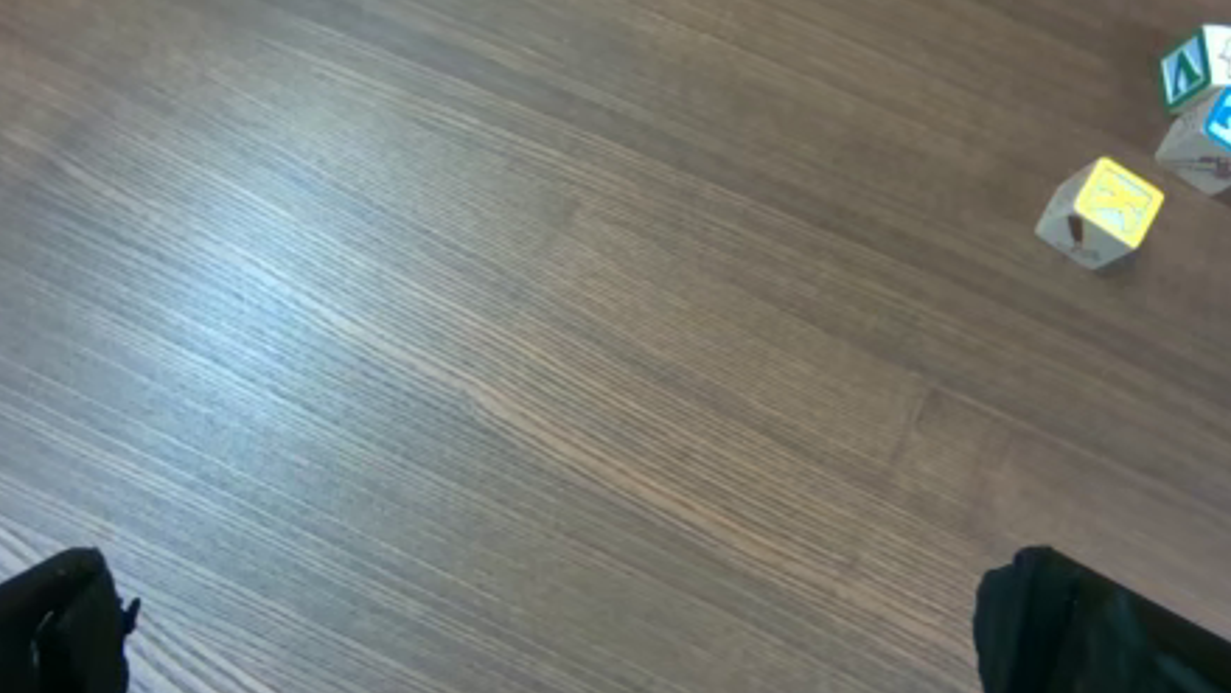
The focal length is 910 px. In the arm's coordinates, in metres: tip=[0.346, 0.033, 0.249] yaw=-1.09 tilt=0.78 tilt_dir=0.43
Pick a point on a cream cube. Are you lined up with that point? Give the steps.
Cream cube: pixel (1103, 206)
Going straight down, the gripper lands at: (529, 584)
Error right in the picture: about 0.232 m
Error up in the picture: about 0.149 m
Picture right, in the arm's axes = (cos(yaw), sin(yaw)) = (cos(-1.09), sin(-1.09)) = (0.462, -0.887)
Picture up, in the arm's axes = (-sin(yaw), cos(yaw)) = (0.887, 0.462)
Move = error right * picture right + error up * picture up = 0.232 * (0.462, -0.887) + 0.149 * (0.887, 0.462) = (0.239, -0.137) m
New position = tip + move = (0.346, 0.033) + (0.239, -0.137) = (0.585, -0.104) m
Length of the move = sqrt(0.239^2 + (-0.137)^2) = 0.275 m
Lined up (within 0.02 m)? 0.275 >= 0.02, so no
